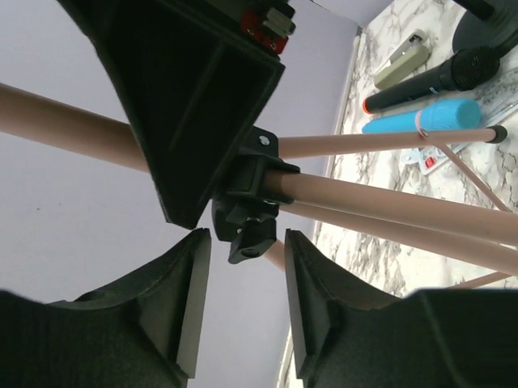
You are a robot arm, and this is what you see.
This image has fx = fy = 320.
The black microphone seen at (x=472, y=66) right of the gripper?
=> yep
Do we move right or left to line up with the blue microphone seen at (x=461, y=113)?
=> The blue microphone seen at (x=461, y=113) lies to the gripper's right.
How far in front of the end effector tip, along its axis, is the black microphone seen at (x=472, y=66)?
=> In the gripper's forward direction, the gap from the tips to the black microphone seen at (x=472, y=66) measures 271 mm.
